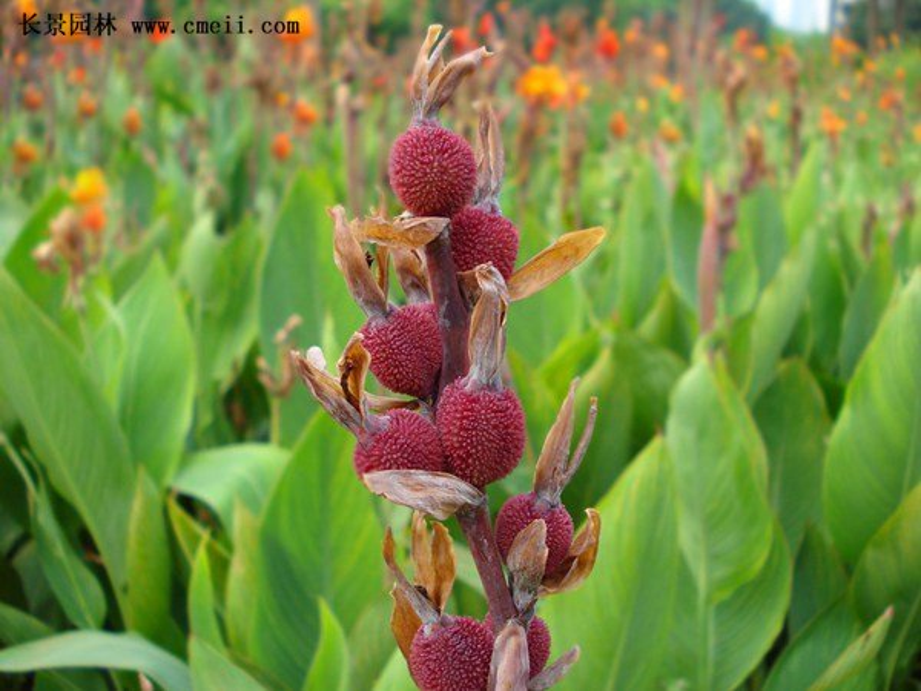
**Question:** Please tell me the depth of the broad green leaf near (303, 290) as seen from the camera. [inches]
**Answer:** About 44.7 in.

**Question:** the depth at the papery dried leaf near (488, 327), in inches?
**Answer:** About 17.9 in.

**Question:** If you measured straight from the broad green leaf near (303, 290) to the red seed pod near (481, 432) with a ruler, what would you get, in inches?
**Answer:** About 27.3 in.

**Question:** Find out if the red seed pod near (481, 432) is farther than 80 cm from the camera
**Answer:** No.

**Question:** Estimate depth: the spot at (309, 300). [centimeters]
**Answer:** About 113.7 cm.

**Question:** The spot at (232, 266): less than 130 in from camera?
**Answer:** Yes.

